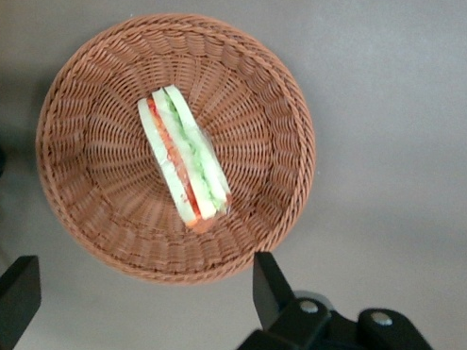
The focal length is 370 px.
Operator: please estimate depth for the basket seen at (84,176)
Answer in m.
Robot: 0.429 m.
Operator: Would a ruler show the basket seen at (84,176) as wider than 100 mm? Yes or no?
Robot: Yes.
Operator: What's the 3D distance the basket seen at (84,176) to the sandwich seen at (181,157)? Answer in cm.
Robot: 15.0 cm.
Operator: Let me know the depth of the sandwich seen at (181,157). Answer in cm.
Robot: 34.2 cm.
